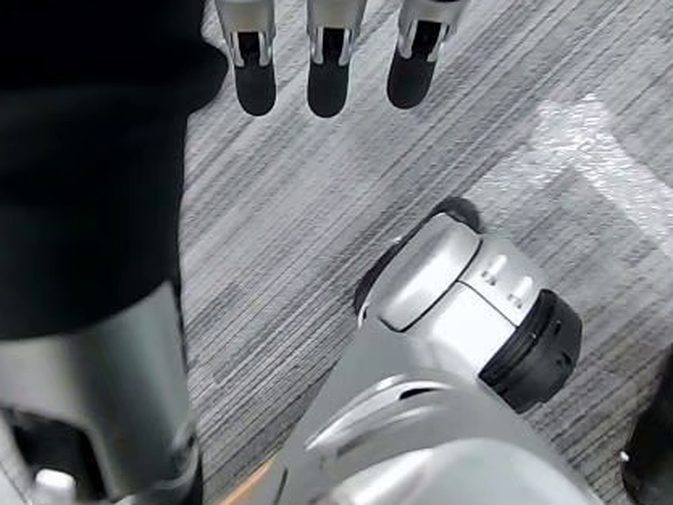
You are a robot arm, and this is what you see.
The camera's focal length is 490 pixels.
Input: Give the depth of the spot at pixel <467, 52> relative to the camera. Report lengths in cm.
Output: Roughly 60.5 cm
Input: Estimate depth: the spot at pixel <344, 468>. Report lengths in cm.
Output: Roughly 14.8 cm
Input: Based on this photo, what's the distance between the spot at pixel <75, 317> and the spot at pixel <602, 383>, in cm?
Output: Roughly 65.2 cm
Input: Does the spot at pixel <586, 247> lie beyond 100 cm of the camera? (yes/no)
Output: No
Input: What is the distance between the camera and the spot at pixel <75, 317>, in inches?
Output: Roughly 2.2 in
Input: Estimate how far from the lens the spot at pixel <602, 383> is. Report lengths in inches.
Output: Roughly 23.6 in
